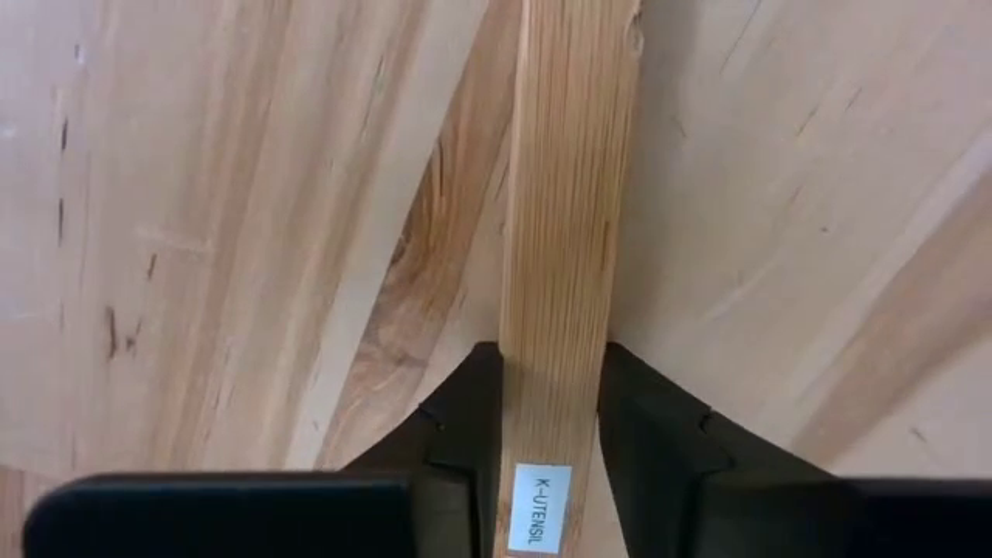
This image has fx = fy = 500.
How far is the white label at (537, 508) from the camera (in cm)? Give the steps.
True size ≈ 1.0 cm
Edges: (512, 506), (566, 511)
Size in pixels = √((566 − 512)² + (511 − 506)²) = 54 px
Distance = focal length × true size / size in pixels = 500 × 1.0 / 54 = 9.3 cm
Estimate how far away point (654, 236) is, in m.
0.076
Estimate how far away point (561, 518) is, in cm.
9.7
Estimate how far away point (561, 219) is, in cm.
7.5
